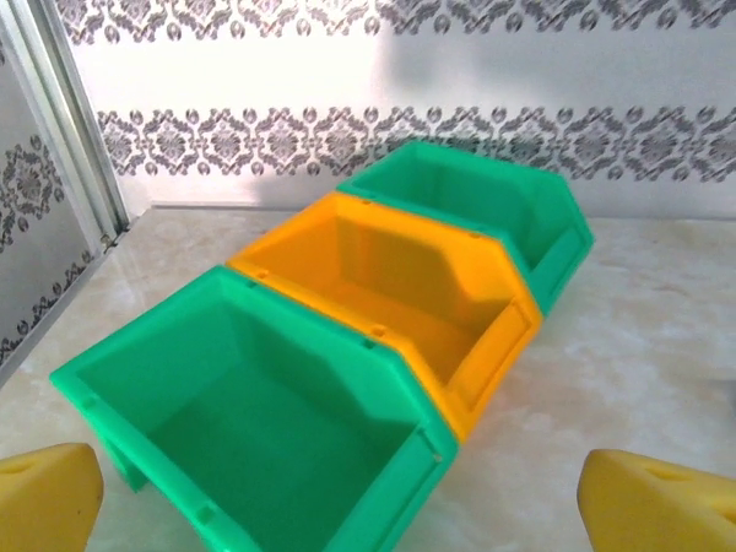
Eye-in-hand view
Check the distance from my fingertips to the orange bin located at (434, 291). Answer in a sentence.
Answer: The separation between the fingertips and the orange bin located at (434, 291) measures 28.5 centimeters.
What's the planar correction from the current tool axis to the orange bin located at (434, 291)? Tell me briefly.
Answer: The gripper should go 7.3 centimeters right and 8.5 centimeters down.
